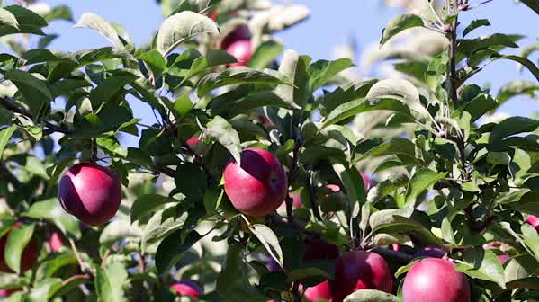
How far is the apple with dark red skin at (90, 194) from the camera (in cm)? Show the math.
Opposite edges: (57, 194), (122, 194)
Actual span ≈ 7.5 cm
Span in the image = 122 - 57 = 65 px
Focal length ≈ 2960 px
Distance = focal length * actual span / span in the image = 2960 * 7.5 / 65 = 341.5 cm
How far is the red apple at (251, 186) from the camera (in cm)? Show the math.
Opposite edges: (255, 147), (255, 217)
Actual span ≈ 7.9 cm
Span in the image = 217 - 147 = 70 px
Distance = focal length * actual span / span in the image = 2960 * 7.9 / 70 = 334.1 cm
